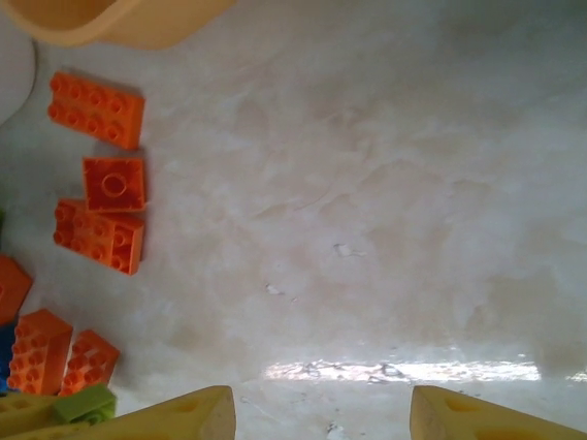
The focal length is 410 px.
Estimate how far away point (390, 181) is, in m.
0.207
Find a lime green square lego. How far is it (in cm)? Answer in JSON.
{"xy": [91, 405], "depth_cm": 25.6}
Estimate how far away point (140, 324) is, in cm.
28.3
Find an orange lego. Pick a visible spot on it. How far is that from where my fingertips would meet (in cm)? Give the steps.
Where the fingertips would meet: at (322, 405), depth: about 9.3 cm
Orange lego: at (94, 108), depth: about 24.6 cm
Ahead = object depth - fingertip depth = 24.6 - 9.3 = 15.3 cm
Right of the fingertips: about -13.8 cm
Down from the fingertips: about -12.3 cm
Distance = sqrt(ahead^2 + right^2 + down^2) = sqrt(15.3^2 + (-13.8)^2 + (-12.3)^2) = 24.0 cm
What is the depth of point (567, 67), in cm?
17.3
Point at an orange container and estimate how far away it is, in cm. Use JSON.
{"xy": [151, 25], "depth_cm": 18.3}
